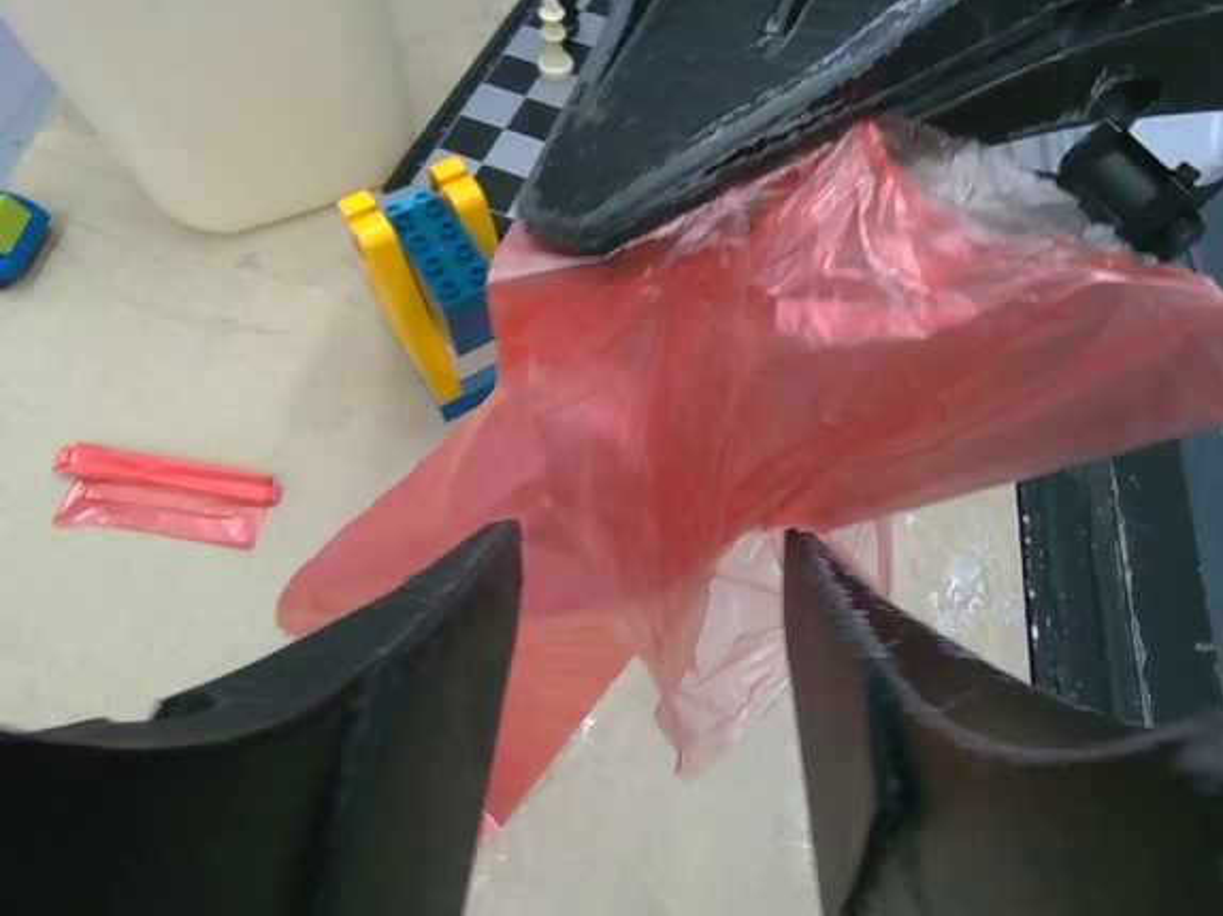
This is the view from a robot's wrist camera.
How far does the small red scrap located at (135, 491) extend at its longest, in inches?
Around 4.4 inches long.

